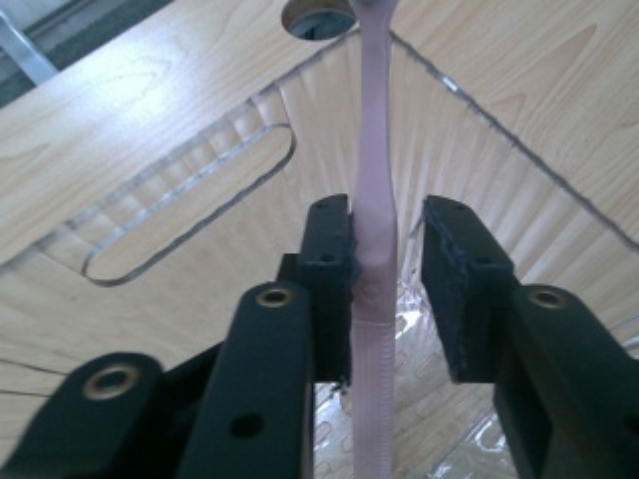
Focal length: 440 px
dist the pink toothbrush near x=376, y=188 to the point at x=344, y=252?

1.6 centimeters

